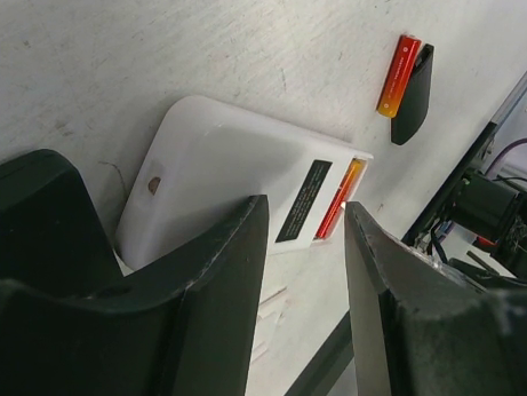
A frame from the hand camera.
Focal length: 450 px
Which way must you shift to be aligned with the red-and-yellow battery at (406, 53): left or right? right
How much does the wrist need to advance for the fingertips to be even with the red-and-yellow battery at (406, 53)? about 0.104 m
